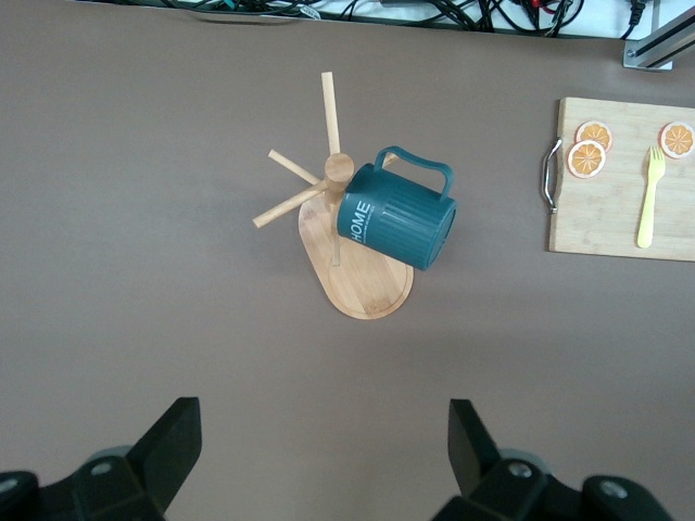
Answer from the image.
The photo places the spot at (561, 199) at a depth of 647 mm.
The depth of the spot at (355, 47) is 634 mm.
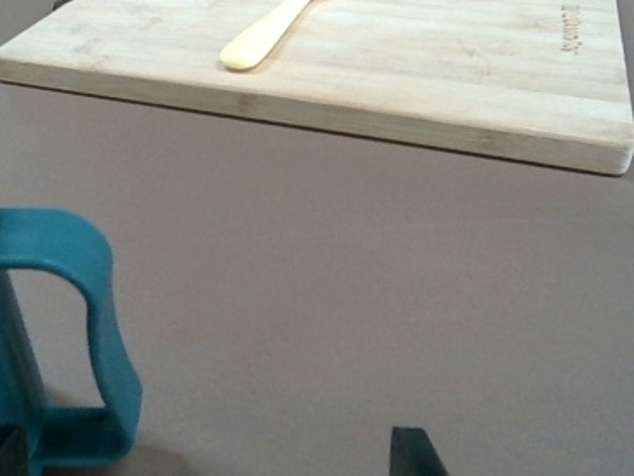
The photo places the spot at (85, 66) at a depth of 346 mm.
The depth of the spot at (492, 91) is 328 mm.
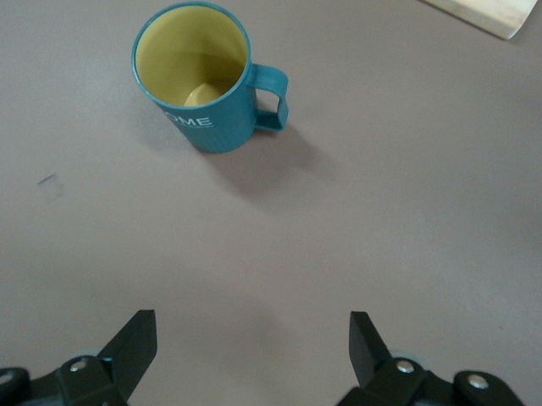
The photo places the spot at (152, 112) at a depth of 322 mm.
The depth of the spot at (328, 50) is 324 mm.
